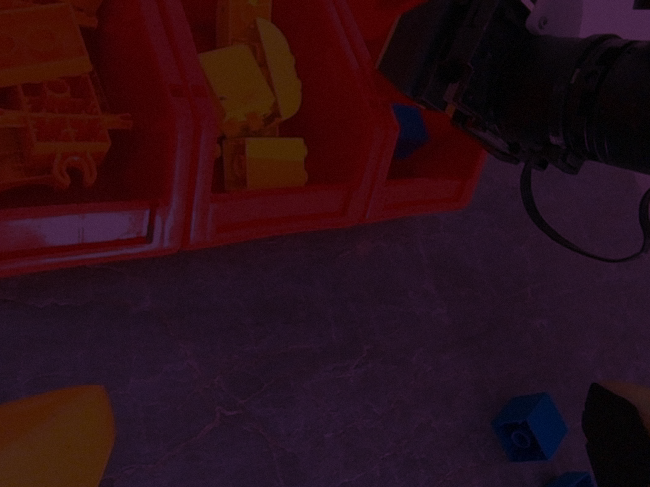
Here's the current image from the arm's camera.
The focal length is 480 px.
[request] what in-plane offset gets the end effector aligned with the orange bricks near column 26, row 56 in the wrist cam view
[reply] Left 0.137 m, up 0.049 m.
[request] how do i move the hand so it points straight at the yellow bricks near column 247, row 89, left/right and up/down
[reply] Left 0.056 m, up 0.025 m.
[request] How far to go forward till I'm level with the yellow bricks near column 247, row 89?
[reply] About 0.210 m.
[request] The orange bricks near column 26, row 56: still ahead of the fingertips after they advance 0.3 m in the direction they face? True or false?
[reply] False.
